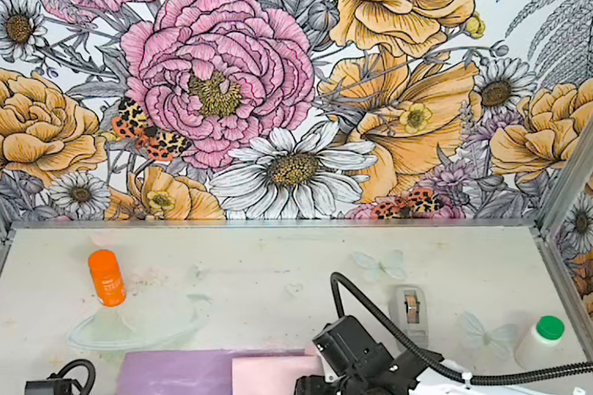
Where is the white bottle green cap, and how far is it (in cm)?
(550, 329), 94.3 cm
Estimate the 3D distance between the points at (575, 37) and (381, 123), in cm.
34.8
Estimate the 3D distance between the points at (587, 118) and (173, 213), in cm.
84.9
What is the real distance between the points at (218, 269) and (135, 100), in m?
0.359
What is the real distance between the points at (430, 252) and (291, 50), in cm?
50.7
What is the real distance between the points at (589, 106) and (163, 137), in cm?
80.7
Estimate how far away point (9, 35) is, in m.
0.968
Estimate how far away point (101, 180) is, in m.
1.215
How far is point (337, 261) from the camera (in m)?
1.187
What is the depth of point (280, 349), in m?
1.046
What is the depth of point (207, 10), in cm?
94.3
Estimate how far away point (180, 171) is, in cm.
119.1
